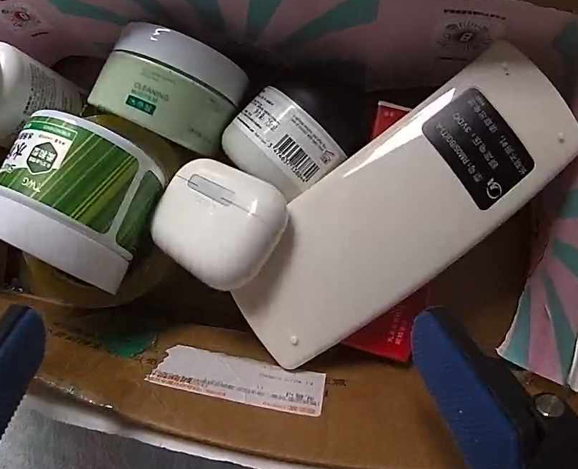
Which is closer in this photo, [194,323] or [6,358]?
[6,358]

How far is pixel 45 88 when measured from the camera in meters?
0.178

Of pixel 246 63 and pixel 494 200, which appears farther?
pixel 246 63

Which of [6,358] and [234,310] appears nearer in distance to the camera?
[6,358]

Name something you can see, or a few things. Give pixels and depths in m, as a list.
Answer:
- pale green cleansing-balm jar (167, 85): 0.166 m
- cardboard box (367, 435): 0.135 m
- green-labelled jar (74, 192): 0.141 m
- white earbud case (221, 220): 0.156 m
- red packet (389, 328): 0.174 m
- white remote control (410, 213): 0.155 m

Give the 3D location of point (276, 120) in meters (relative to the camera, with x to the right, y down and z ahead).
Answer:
(-0.004, -0.045, 0.172)

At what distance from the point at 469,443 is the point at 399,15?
0.142 meters

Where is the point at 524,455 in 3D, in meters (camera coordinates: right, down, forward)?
(0.048, 0.044, 0.069)

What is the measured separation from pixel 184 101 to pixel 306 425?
133 millimetres

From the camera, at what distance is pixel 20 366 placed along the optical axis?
91 mm

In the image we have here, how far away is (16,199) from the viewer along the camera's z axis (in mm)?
135

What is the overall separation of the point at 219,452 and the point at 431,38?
0.560ft

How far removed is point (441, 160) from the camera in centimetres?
15.3

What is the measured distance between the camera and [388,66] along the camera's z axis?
0.186 m

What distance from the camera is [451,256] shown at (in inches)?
6.01

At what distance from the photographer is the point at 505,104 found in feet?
0.485

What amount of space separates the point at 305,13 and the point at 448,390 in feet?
0.470

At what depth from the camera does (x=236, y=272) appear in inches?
6.18
